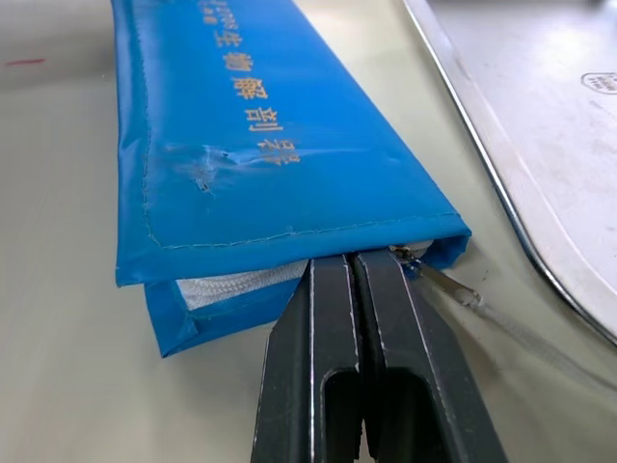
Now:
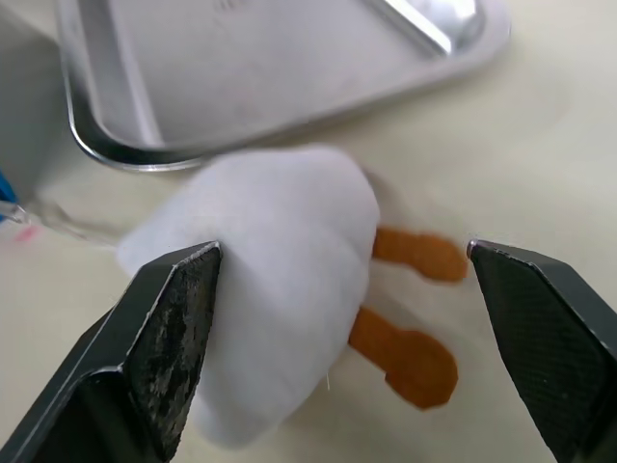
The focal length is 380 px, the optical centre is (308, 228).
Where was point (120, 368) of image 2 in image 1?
on the gripper
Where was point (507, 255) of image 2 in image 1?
on the gripper
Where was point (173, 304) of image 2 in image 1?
on the gripper
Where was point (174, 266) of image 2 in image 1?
on the gripper
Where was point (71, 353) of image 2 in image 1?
on the gripper
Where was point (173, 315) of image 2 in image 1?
on the gripper
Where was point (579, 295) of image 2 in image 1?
on the gripper
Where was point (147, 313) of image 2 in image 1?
on the gripper
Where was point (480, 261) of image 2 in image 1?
on the gripper
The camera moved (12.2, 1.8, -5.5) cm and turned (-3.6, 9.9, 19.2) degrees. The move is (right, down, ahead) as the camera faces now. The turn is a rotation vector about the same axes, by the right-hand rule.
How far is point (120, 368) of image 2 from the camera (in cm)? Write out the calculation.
Same point in image 1: it moves with the camera, so can't triangulate
Depth ≈ 5.4 cm
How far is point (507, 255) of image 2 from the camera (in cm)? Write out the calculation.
Same point in image 1: it moves with the camera, so can't triangulate
Depth ≈ 8.4 cm
